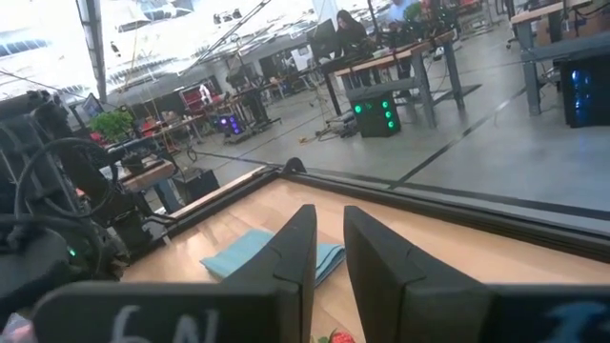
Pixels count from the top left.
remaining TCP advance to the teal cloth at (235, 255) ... 12.7 in
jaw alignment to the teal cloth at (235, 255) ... 4.8 in left / 9.9 in down
